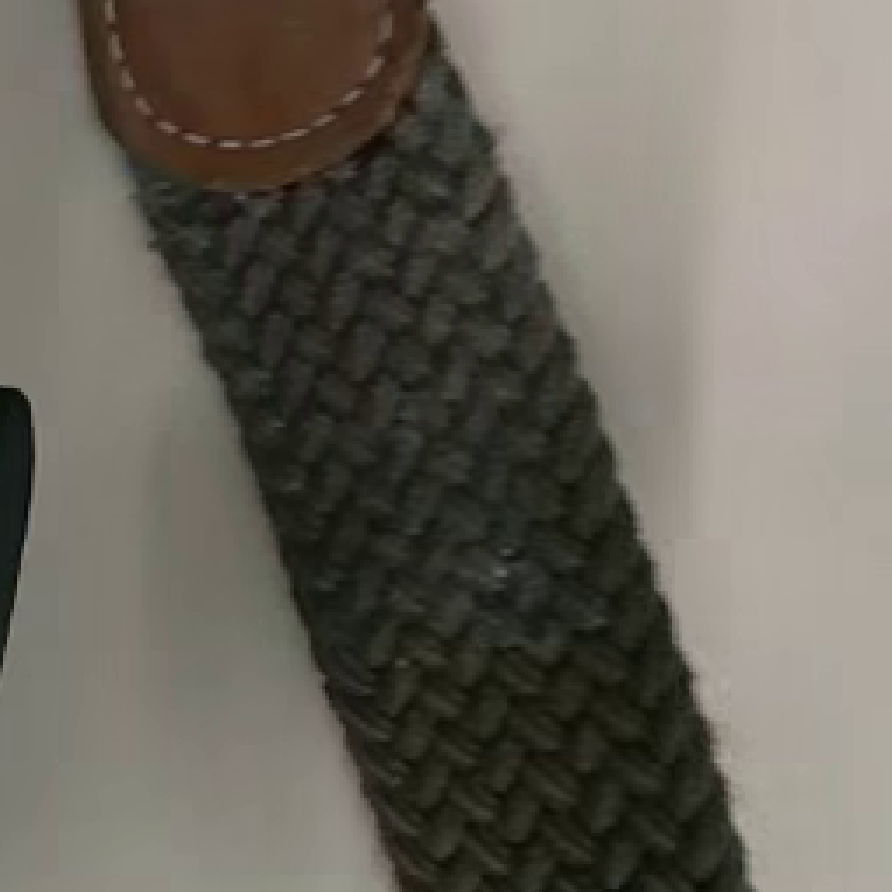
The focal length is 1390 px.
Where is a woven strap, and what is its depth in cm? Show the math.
Pixel: (470, 571)
Endpoints: (348, 727), (665, 613)
Span in the image = sqrt((665 - 348)**2 + (727 - 613)**2) = 337 px
Physical span ~ 2.9 cm
Distance from the camera = focal length * physical span / span in the image = 1390 * 2.9 / 337 = 12.0 cm
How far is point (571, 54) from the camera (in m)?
0.128
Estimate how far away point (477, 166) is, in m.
0.126
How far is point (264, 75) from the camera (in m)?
0.127
